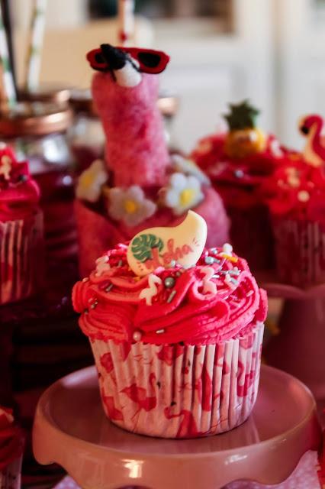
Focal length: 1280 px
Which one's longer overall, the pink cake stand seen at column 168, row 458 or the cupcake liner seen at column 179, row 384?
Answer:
The pink cake stand
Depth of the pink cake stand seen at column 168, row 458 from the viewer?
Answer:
50.2cm
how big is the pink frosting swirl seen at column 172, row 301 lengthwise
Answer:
7.7cm
